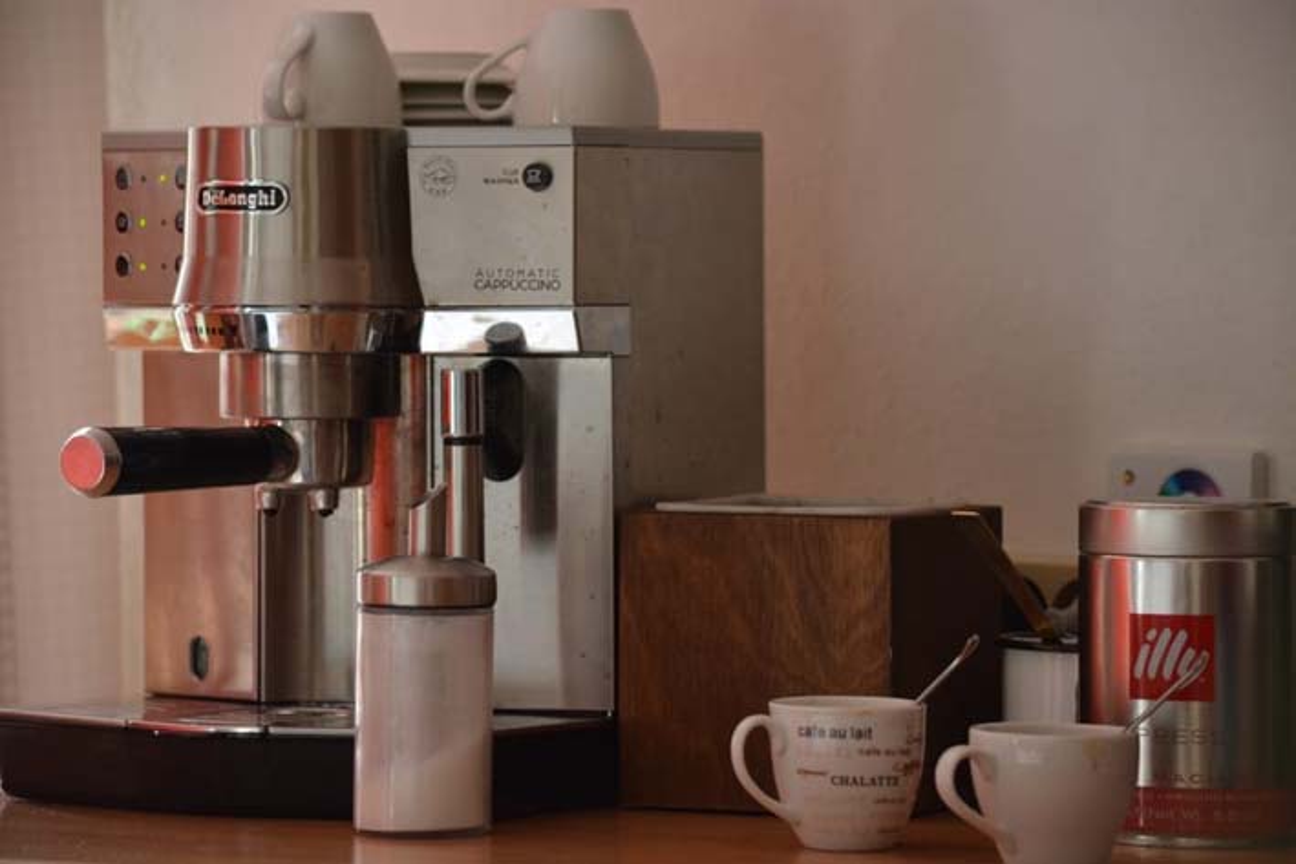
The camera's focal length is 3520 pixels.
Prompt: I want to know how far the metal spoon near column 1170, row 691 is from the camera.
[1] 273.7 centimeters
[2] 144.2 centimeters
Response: 2

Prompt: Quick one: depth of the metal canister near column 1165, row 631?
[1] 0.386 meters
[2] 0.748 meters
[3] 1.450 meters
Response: 3

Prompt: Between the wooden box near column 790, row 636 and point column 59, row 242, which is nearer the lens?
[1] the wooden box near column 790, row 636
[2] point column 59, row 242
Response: 1

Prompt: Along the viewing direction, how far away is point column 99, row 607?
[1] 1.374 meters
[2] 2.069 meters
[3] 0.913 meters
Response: 2

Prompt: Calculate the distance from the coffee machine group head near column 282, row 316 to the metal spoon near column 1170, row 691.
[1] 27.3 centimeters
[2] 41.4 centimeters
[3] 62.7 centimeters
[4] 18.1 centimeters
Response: 2

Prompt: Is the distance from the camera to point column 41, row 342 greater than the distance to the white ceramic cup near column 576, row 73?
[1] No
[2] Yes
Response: 2

